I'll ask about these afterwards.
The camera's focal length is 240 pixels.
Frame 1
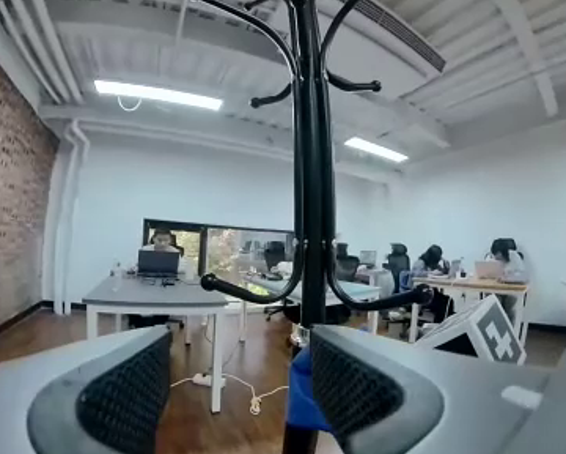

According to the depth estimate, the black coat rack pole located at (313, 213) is 0.29 meters from the camera.
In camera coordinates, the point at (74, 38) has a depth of 1.31 meters.
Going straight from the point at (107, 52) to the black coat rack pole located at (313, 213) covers 2.80 meters.
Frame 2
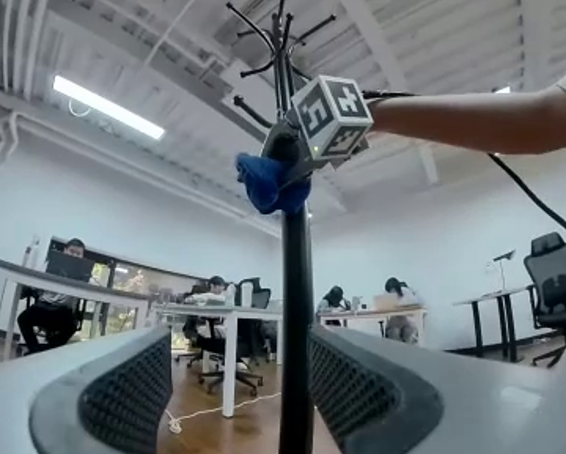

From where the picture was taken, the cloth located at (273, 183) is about 0.36 meters away.
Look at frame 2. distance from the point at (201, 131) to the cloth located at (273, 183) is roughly 2.94 meters
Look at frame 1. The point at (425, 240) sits 3.87 meters from the camera.
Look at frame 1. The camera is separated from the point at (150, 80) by 2.11 meters.
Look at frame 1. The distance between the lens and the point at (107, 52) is 1.62 meters.
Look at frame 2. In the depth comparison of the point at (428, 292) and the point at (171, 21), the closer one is the point at (171, 21).
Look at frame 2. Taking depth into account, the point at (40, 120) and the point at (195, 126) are 1.87 meters apart.
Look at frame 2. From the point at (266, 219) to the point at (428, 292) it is 2.99 meters.
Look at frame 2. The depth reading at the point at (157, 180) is 2.89 meters.
